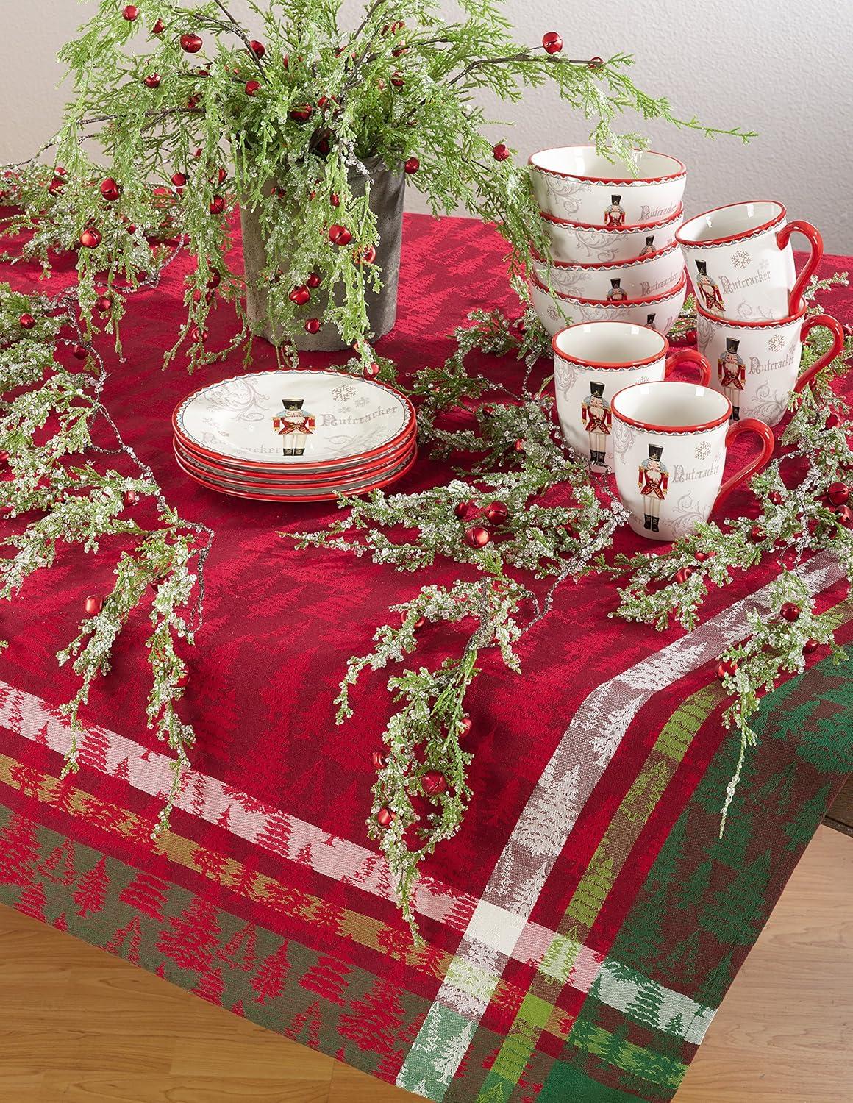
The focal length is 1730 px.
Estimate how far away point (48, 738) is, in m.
1.34
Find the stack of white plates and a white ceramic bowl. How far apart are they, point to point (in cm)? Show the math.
Stack of white plates: at (293, 434), depth ≈ 149.3 cm
White ceramic bowl: at (606, 187), depth ≈ 156.4 cm
Offset across the image ≈ 36.0 cm
Depth offset = 156.4 - 149.3 = 7.1 cm
Straight-line distance = sqrt(offset across the image^2 + depth offset^2) = sqrt(36.0^2 + 7.1^2) = 36.7 cm
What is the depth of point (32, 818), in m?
1.37
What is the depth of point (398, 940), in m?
1.26
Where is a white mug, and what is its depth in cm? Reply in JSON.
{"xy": [676, 454], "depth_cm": 133.5}
